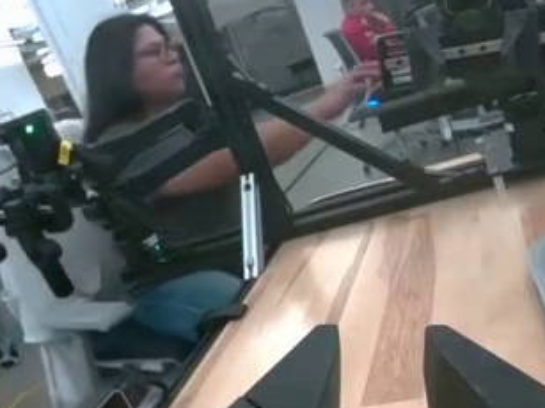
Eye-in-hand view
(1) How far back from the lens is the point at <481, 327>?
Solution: 0.432 m
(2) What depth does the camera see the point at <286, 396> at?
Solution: 0.073 m
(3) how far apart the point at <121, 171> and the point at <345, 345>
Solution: 0.529 m
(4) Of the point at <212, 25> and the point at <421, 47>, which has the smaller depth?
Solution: the point at <421, 47>
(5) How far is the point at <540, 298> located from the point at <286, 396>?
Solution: 0.422 m
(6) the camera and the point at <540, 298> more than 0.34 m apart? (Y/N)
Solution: Y
